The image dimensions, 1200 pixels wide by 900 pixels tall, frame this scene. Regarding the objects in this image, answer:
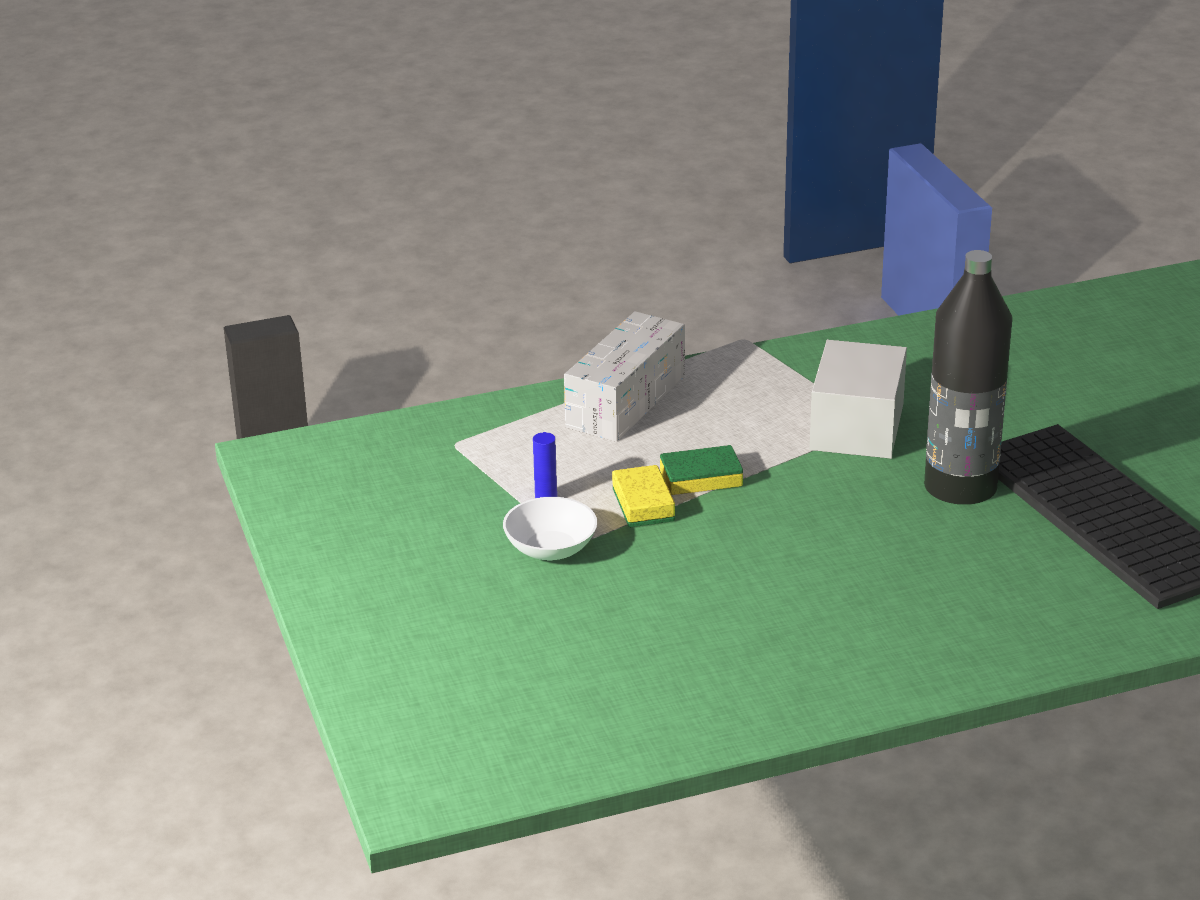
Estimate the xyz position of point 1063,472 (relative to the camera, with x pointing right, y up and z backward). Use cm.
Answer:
(55.9, -2.7, -277.8)

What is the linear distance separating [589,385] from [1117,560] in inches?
26.73

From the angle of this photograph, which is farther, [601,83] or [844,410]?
[601,83]

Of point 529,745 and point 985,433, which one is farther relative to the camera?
point 985,433

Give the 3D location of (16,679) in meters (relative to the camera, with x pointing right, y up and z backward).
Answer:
(-1.000, -0.393, -3.947)

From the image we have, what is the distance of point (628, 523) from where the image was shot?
2.72m

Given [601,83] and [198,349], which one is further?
[601,83]

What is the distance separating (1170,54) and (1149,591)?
389.6cm

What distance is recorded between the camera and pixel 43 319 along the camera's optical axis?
502.6 centimetres

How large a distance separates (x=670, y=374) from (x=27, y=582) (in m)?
1.69

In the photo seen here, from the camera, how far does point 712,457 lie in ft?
9.20

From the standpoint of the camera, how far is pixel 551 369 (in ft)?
15.77

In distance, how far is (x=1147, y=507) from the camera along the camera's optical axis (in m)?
2.71

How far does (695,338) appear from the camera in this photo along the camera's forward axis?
490.6 cm

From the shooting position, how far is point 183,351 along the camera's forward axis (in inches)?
192.76

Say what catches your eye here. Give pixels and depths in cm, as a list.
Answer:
- box (858, 399): 280.5 cm

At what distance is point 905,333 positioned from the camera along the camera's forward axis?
310.6 cm

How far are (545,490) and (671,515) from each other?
0.15 m
